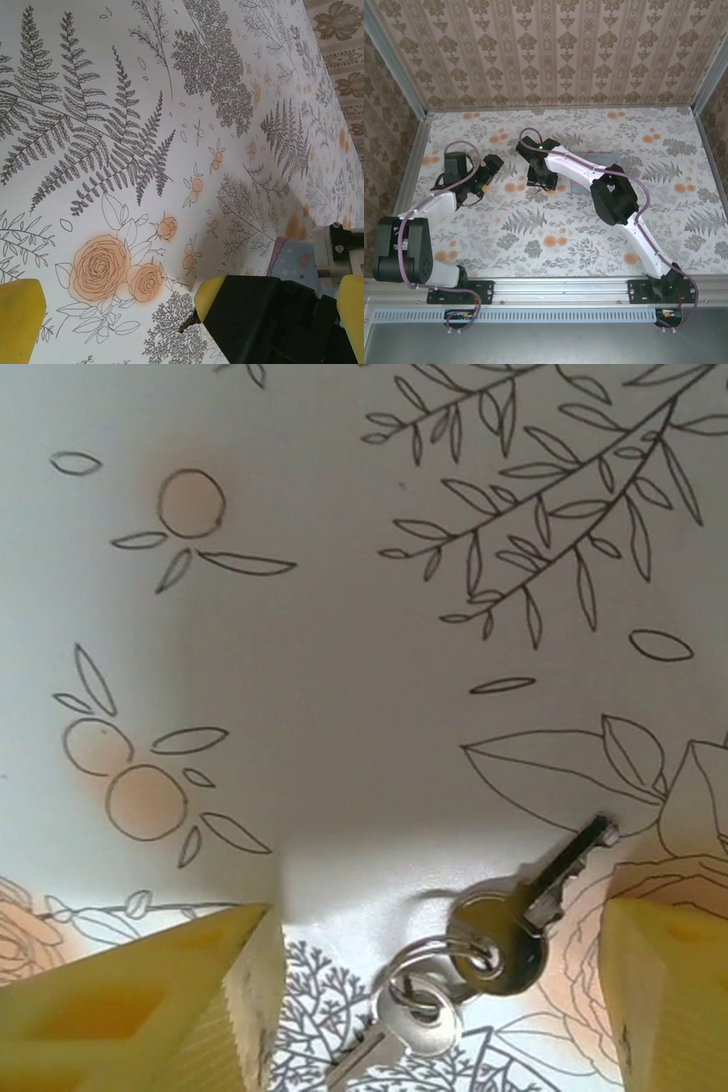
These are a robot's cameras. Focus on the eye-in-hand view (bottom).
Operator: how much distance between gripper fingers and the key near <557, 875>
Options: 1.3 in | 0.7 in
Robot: 0.7 in
